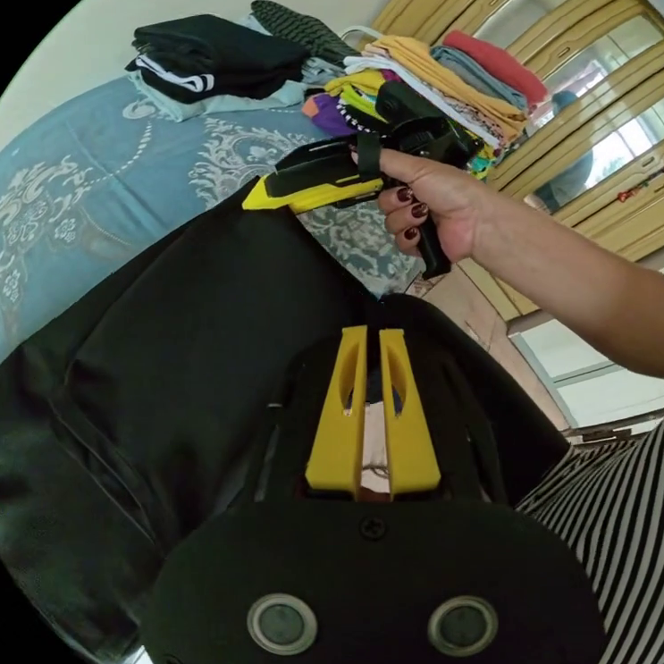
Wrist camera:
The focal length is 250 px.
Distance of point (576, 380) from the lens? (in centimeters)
About 155.6 centimeters
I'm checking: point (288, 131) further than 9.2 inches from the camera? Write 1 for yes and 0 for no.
1
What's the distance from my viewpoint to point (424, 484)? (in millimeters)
About 57 millimeters
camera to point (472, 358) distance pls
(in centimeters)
About 35.1 centimeters
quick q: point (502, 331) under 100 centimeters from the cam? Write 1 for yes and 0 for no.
0
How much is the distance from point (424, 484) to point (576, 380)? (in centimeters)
About 270.0 centimeters
